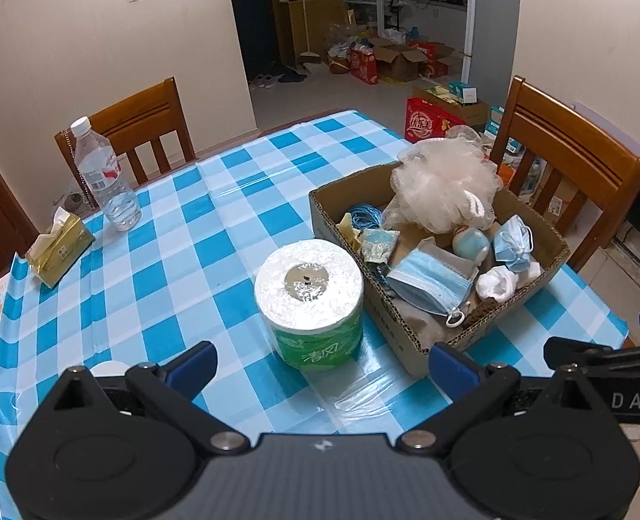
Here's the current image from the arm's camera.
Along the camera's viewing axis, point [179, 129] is 84.0 cm out.
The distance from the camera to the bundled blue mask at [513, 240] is 34.9 cm.
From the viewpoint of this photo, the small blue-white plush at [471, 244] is 36.4 cm away.
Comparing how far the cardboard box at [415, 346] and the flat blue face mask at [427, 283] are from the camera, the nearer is the cardboard box.
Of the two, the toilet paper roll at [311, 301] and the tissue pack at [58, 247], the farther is the tissue pack.
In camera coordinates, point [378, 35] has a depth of 310.0 cm.
